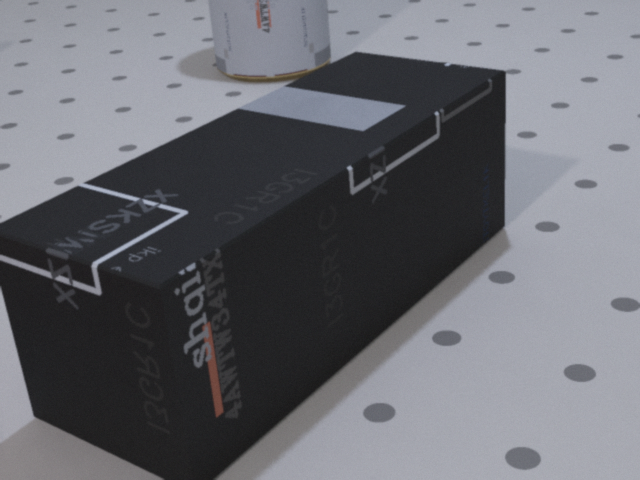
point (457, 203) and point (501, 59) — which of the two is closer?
point (457, 203)

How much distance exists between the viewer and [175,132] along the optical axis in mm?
539

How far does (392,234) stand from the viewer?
33.2 cm

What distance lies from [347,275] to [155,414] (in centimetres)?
7.9

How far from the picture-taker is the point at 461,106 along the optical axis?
0.35m

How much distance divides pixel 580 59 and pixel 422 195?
300 mm

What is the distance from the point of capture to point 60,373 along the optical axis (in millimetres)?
291

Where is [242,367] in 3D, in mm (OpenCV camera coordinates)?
(-22, 36, 279)

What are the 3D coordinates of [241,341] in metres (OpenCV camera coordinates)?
(-0.022, 0.028, 0.276)

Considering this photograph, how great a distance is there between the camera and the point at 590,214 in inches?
16.18

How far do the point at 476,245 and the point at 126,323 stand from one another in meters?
0.17

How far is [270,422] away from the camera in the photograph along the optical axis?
0.30m

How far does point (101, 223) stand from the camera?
279mm

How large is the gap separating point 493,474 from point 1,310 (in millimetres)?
203

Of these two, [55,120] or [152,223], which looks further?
[55,120]

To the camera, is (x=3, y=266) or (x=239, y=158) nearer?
(x=3, y=266)

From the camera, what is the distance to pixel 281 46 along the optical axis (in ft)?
1.94
